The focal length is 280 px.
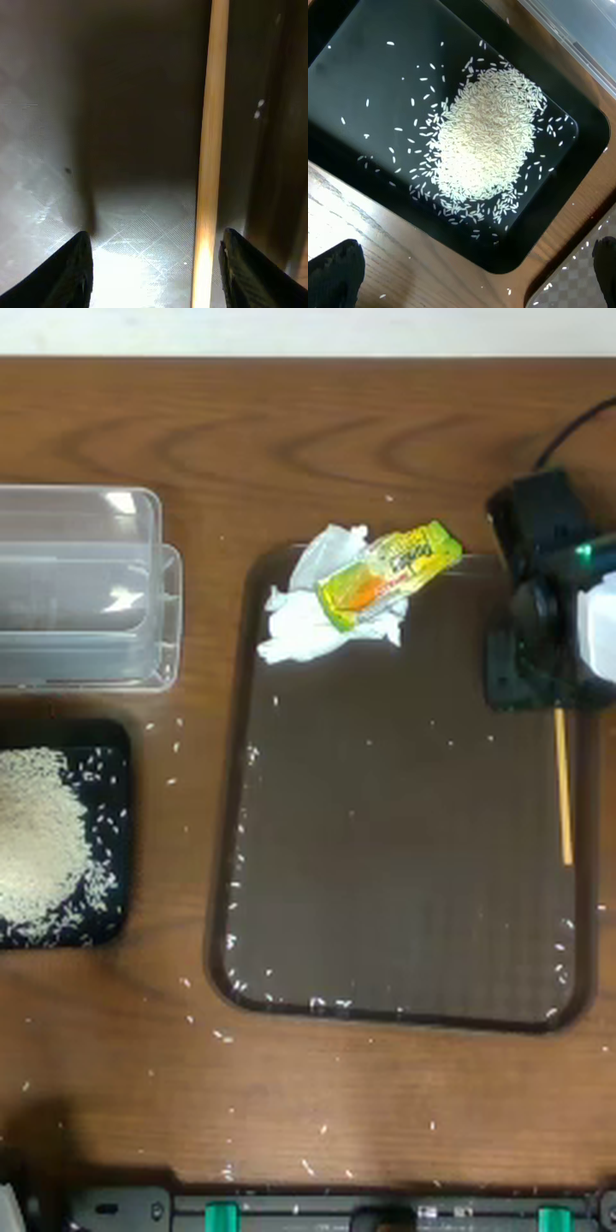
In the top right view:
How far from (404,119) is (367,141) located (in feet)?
0.132

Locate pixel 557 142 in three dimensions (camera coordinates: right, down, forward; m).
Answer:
(0.104, -0.013, 0.297)

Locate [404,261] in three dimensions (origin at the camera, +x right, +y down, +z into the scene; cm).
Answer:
(-5.9, 11.2, 29.1)

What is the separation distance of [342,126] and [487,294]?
237mm

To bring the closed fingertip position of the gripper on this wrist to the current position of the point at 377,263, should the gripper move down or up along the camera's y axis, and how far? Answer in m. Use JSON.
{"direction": "down", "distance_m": 0.078}

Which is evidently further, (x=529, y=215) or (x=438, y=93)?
(x=529, y=215)

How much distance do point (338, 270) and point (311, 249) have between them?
22.3 centimetres

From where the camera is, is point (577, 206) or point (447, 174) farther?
point (577, 206)

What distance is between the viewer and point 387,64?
0.260 metres

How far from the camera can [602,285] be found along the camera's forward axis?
0.088 m

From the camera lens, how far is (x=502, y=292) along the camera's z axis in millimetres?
314

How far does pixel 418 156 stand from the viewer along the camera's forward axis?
0.275 meters

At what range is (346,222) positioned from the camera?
0.907 ft

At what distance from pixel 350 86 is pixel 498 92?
5.49 inches

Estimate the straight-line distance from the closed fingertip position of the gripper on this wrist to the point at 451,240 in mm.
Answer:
193

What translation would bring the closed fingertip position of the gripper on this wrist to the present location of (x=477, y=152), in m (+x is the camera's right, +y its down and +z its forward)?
(0.011, -0.036, 0.188)

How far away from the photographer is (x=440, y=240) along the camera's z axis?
0.262m

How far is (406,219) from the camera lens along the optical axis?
0.254 metres

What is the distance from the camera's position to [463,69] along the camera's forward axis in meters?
0.270

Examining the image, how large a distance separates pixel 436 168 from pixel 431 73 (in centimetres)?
9.1

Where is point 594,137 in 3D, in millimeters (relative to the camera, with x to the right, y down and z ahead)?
(136, -17, 278)

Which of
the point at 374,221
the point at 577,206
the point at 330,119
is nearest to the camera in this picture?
the point at 330,119

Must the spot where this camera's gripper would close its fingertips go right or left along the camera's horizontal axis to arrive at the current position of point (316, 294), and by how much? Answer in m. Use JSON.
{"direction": "left", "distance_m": 0.044}

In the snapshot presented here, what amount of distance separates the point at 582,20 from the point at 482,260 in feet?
0.819

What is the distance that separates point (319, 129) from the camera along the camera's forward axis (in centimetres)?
25.9

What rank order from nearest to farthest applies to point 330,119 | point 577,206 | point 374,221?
point 330,119 < point 374,221 < point 577,206

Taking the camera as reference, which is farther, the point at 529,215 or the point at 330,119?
the point at 529,215
